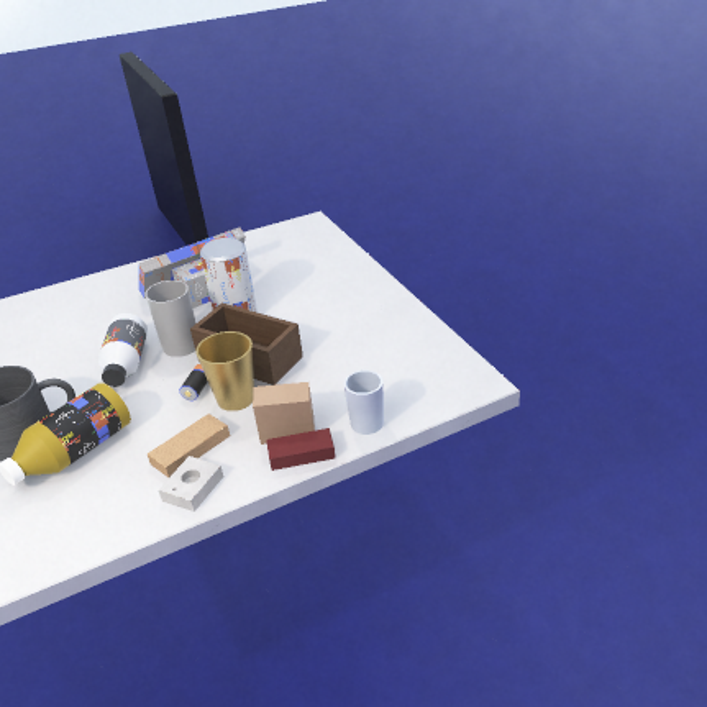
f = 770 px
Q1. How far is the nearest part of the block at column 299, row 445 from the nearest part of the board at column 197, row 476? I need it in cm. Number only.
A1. 5.7

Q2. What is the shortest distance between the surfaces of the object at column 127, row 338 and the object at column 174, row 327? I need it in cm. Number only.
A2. 1.9

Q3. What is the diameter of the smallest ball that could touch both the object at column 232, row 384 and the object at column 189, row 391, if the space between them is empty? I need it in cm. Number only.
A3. 2.0

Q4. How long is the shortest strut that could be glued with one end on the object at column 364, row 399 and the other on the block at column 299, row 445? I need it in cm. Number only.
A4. 3.1

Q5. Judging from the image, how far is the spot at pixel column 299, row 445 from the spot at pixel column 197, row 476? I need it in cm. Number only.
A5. 12.6

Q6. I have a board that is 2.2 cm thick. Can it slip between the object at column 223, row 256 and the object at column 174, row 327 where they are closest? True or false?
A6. True.

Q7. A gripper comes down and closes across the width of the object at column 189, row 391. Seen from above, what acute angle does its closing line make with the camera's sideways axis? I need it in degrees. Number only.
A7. 19

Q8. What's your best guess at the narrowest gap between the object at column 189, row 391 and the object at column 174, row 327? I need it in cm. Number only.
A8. 5.8

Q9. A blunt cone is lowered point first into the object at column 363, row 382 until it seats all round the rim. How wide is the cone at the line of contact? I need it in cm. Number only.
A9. 4.3

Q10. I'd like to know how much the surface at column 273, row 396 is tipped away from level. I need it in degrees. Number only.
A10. 1

